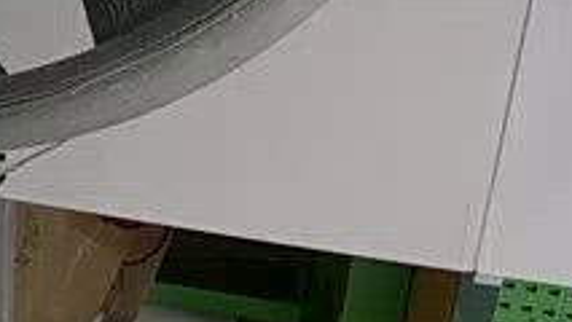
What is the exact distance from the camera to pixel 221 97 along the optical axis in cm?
39.9

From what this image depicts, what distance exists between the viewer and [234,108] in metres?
0.40

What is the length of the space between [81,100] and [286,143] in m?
0.30

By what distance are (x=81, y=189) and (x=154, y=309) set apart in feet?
2.91

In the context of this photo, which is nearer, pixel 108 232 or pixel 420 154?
pixel 420 154

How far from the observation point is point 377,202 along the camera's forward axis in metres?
0.41

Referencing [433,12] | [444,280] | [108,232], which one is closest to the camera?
[433,12]

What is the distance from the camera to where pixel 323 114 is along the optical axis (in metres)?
0.40

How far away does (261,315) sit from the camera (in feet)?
4.08

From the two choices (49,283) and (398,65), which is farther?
(49,283)

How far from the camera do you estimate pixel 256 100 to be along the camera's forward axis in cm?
39.9

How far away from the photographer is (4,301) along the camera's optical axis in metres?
0.75

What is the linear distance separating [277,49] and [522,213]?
0.660ft

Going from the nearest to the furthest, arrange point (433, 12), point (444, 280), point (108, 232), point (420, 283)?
1. point (433, 12)
2. point (444, 280)
3. point (420, 283)
4. point (108, 232)

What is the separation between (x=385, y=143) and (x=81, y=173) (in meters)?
0.22

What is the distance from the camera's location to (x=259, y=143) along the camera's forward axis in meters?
0.41

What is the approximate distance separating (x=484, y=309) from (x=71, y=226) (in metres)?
0.54

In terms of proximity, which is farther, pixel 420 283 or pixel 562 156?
pixel 420 283

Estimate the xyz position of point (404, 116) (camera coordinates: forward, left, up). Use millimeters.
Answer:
(399, -79, 31)

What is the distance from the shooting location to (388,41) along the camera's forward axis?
38.7 centimetres

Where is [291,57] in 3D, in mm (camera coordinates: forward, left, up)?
(391, -3, 70)

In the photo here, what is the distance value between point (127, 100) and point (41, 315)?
2.536 feet

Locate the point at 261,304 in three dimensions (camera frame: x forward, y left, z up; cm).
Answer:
(124.1, 5.4, -30.1)
